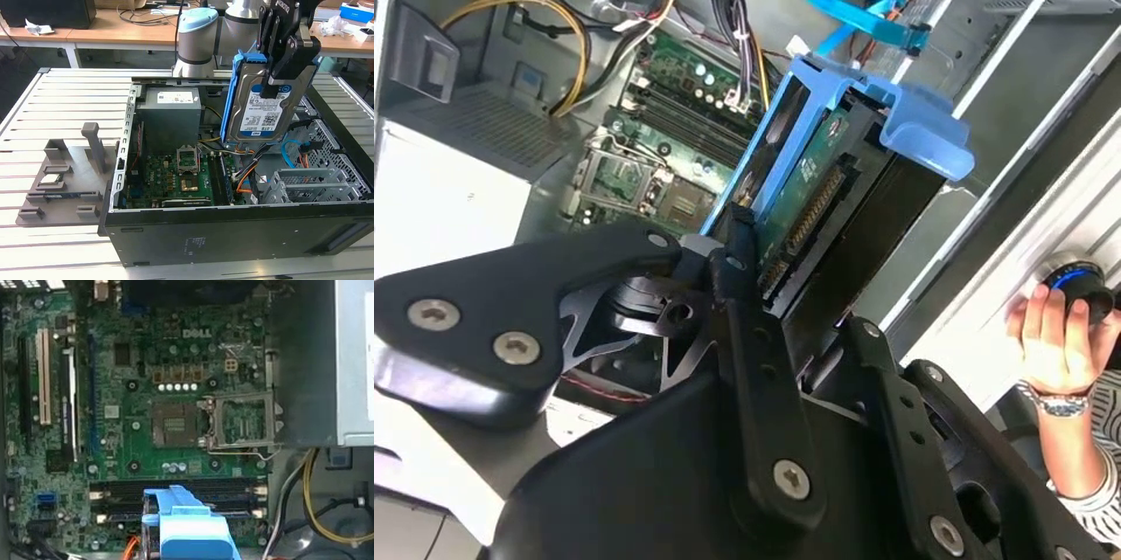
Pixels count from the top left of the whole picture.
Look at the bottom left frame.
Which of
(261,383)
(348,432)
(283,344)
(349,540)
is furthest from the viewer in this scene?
(261,383)

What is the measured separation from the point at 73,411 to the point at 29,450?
8.8 cm

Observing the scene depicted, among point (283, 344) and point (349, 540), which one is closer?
point (349, 540)

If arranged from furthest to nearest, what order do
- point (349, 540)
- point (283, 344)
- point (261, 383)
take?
point (261, 383) > point (283, 344) > point (349, 540)

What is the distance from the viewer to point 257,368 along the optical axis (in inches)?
16.74

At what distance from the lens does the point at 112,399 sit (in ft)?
1.36

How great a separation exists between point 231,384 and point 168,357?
0.06 meters

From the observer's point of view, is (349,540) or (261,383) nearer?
(349,540)

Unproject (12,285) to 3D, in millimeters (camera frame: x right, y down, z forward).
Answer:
(-153, -118, 394)

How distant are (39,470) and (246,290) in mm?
237

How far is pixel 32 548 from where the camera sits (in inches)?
14.21

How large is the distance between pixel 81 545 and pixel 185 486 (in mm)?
112

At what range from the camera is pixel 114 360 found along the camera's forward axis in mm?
418

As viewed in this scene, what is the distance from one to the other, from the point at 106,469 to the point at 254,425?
14.3 centimetres

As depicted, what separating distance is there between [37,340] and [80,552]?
0.20m

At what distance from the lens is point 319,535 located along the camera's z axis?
0.39 metres

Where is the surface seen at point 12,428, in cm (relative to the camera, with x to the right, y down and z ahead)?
(-16.2, 0.8, 40.7)

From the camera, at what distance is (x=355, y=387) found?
0.29 m

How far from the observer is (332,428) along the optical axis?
29.1 centimetres

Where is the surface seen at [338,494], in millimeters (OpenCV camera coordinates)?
(144, 72, 434)

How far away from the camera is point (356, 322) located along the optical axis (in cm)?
28.9

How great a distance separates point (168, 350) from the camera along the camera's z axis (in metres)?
0.42

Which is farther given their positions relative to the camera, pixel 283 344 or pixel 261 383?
pixel 261 383
